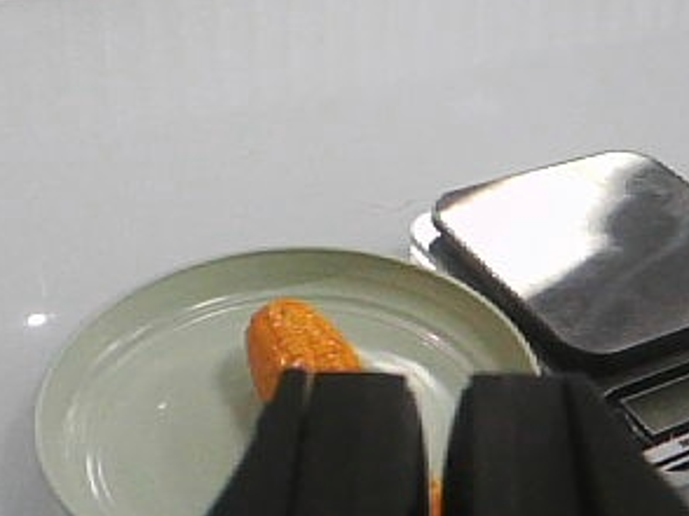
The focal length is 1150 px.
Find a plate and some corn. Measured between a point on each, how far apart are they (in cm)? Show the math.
Plate: pixel (130, 404), depth ≈ 46.6 cm
Corn: pixel (301, 341), depth ≈ 45.7 cm
Offset across the image ≈ 7.5 cm
Depth offset = 46.6 - 45.7 = 0.9 cm
Total distance = √(offset across the image² + depth offset²) = √(7.5² + 0.9²) = 7.6 cm
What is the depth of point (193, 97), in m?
0.738
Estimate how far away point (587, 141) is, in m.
0.710
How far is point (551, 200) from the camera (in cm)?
57.2
